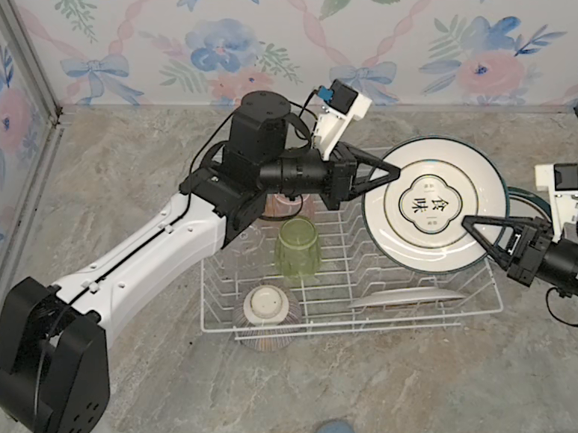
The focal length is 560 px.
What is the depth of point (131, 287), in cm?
49.4
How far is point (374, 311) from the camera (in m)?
0.932
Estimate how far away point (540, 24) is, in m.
1.104
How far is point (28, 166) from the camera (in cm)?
118.5
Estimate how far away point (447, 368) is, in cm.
87.6
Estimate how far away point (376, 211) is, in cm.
72.5
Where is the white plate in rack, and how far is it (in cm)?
(401, 294), 84.0 cm
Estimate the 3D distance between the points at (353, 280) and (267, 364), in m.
0.197
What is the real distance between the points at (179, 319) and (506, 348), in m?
0.532
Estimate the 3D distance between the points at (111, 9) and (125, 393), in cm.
69.2
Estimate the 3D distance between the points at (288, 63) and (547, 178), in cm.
64.9
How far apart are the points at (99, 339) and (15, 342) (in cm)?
7.8
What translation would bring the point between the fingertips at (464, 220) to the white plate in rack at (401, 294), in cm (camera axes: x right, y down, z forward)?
-5.5, 12.4, 12.9
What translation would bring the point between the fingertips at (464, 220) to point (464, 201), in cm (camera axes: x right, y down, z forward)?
-0.3, -2.5, -0.9
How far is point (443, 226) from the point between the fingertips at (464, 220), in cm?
2.7
